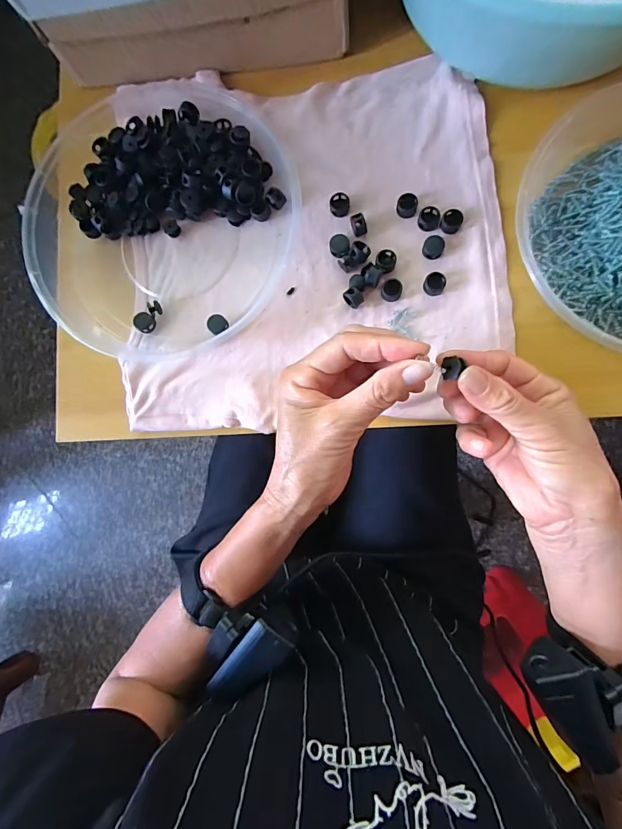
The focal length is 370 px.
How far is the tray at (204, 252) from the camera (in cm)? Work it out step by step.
Edges: (20, 210), (299, 210)
True size ≈ 24.2 cm
Size in the image = 299 - 20 = 279 px
Depth = focal length * true size / size in the image = 370 * 24.2 / 279 = 32.1 cm
